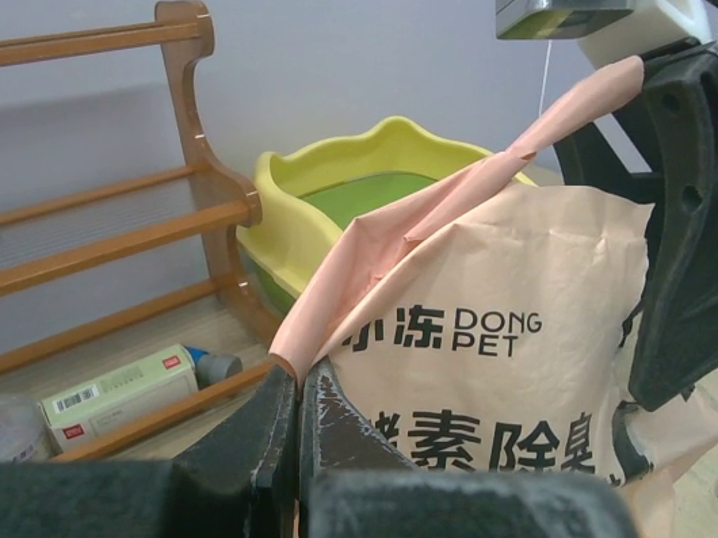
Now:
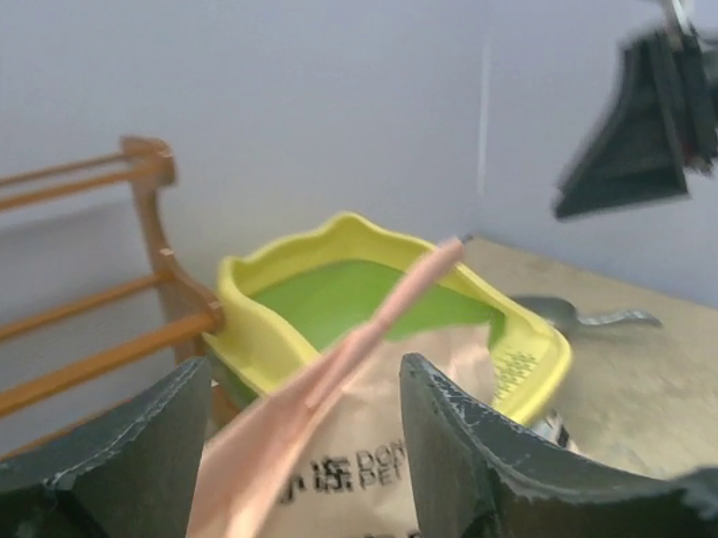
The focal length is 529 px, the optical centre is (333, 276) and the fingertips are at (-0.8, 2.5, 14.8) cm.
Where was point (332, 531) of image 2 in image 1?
[404, 397]
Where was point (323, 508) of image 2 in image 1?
[398, 366]
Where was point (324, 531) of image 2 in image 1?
[394, 395]
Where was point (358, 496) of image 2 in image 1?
[446, 360]
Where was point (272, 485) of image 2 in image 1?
[346, 319]
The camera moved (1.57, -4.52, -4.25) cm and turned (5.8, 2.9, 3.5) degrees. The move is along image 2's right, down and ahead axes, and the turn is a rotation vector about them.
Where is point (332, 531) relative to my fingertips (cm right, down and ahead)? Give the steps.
In image 1: (404, 397)
Lens distortion: small
Corrected for the turn = (404, 397) rotated by (-5.8, -2.9, -3.5) degrees = (388, 450)
Shift in y = 450 - 531 = -81 px
Pixels from centre = 450 - 276 = 174 px
Depth = (focal length · move down - pixels from centre · move ahead) / shift = (529 · (-4.52) - 174 · (-4.25)) / (-81) = (-2391.08 - (-739.5)) / (-81) = -1651.58 / (-81) = 20.4 cm
Right of the camera = (x - centre x) · depth / focal length = (332 - 333) · 20.4 / 529 = 0.0 cm
Down from the camera = (y - centre y) · depth / focal length = (531 - 276) · 20.4 / 529 = 9.8 cm
From the fingertips = (right, down, depth) - fingertips = (0.0, 9.8, 20.4) - (-0.8, 2.5, 14.8) = (0.8, 7.3, 5.6) cm
Between the fingers? no
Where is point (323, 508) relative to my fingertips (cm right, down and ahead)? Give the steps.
In image 1: (398, 366)
Lens distortion: small
Corrected for the turn = (398, 366) rotated by (-5.8, -2.9, -3.5) degrees = (379, 418)
Shift in y = 418 - 508 = -90 px
Pixels from centre = 418 - 276 = 142 px
Depth = (focal length · move down - pixels from centre · move ahead) / shift = (529 · (-4.52) - 142 · (-4.25)) / (-90) = (-2391.08 - (-603.5)) / (-90) = -1787.58 / (-90) = 19.9 cm
Right of the camera = (x - centre x) · depth / focal length = (323 - 333) · 19.9 / 529 = -0.4 cm
Down from the camera = (y - centre y) · depth / focal length = (508 - 276) · 19.9 / 529 = 8.7 cm
From the fingertips = (right, down, depth) - fingertips = (-0.4, 8.7, 19.9) - (-0.8, 2.5, 14.8) = (0.4, 6.2, 5.1) cm
Between the fingers? no
